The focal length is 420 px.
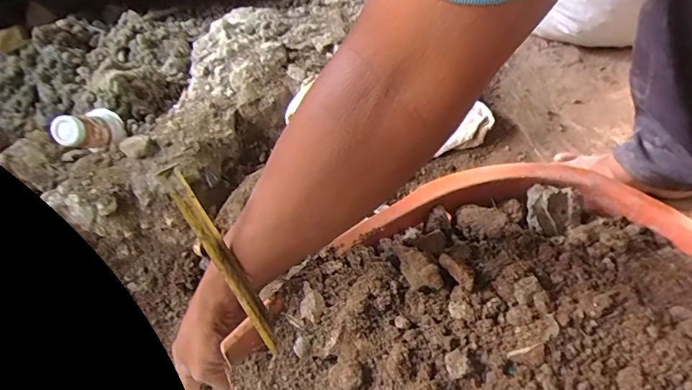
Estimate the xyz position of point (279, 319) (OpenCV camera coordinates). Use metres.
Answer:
(-0.057, 0.106, 0.356)

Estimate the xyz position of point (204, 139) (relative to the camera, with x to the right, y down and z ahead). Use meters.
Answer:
(-0.190, -0.075, 0.558)

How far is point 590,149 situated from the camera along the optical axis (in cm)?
66.0

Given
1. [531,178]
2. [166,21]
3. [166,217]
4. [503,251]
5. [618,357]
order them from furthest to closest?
[166,21] > [166,217] > [531,178] > [503,251] > [618,357]

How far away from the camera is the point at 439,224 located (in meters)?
0.406

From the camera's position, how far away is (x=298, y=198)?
0.946ft

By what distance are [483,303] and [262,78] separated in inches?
17.57

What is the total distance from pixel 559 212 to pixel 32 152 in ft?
2.038

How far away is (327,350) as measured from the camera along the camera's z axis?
1.078 feet

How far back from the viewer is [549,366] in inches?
10.77

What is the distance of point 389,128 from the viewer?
0.252 metres

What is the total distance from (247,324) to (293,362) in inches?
1.97

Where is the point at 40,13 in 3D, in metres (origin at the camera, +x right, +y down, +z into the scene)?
(-0.584, -0.348, 0.796)

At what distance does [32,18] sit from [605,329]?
40.70 inches

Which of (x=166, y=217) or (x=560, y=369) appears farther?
(x=166, y=217)

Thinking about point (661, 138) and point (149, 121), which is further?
point (149, 121)

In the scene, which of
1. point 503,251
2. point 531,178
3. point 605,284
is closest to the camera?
point 605,284

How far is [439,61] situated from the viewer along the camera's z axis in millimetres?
210

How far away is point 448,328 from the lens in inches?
12.21

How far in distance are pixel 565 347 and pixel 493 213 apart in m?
0.148

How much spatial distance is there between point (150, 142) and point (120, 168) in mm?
50

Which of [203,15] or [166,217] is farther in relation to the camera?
[203,15]

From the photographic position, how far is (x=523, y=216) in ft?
1.361
